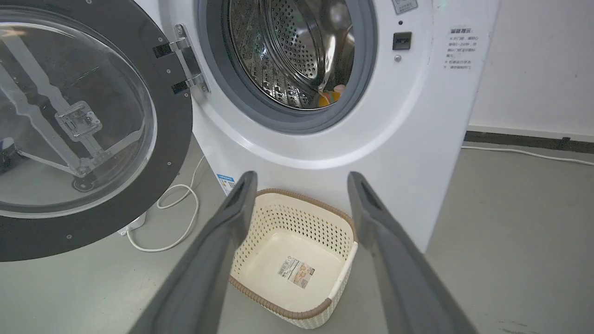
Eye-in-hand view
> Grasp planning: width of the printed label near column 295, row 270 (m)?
Roughly 0.054 meters.
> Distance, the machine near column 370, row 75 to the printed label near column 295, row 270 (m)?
Roughly 0.473 meters.
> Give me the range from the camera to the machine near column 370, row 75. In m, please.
Roughly 0.347 meters.
